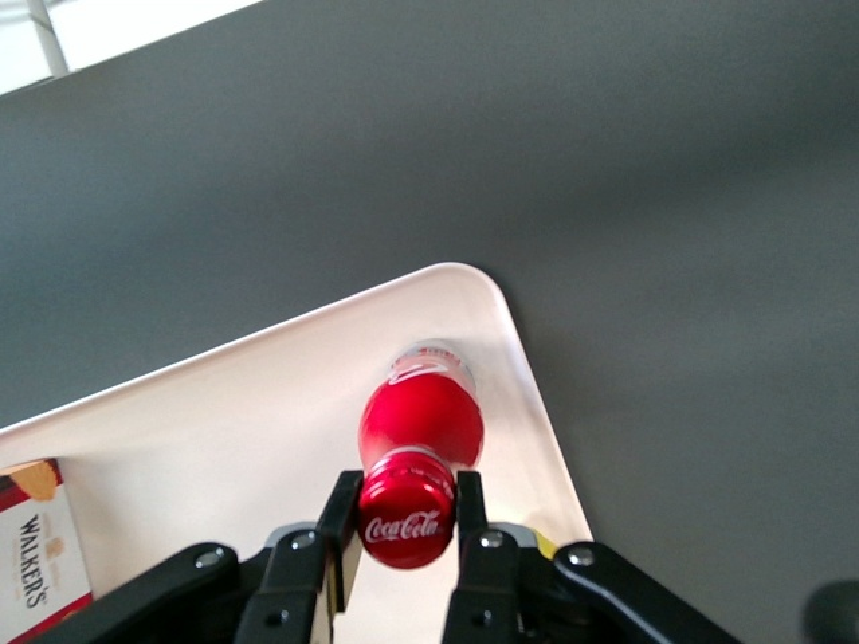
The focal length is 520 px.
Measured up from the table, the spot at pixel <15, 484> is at 3.1 centimeters.
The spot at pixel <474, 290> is 0.0 centimeters above the table.
